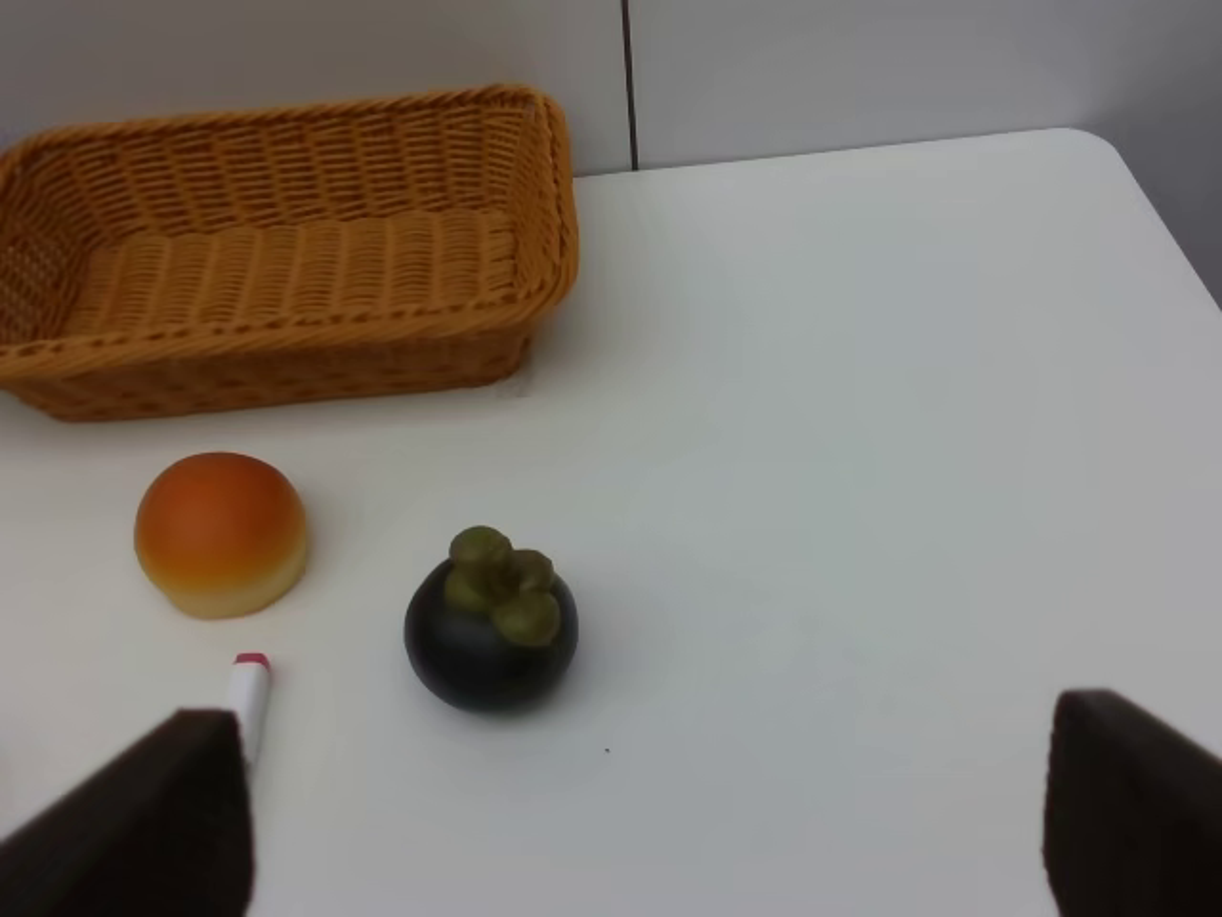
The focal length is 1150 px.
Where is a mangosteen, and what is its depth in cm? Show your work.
Position in the image: (489, 625)
Edges: (452, 704), (532, 550)
Size in the image = sqrt((532 - 452)^2 + (704 - 550)^2) = 174 px
Real size ≈ 6.3 cm
Depth = focal length * real size / size in the image = 1150 * 6.3 / 174 = 41.6 cm
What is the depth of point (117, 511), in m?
0.54
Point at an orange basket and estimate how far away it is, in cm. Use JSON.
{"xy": [249, 258], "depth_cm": 67.1}
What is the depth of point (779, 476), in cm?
52.2
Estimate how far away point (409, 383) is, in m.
0.57
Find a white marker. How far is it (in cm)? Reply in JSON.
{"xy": [252, 669], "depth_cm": 45.6}
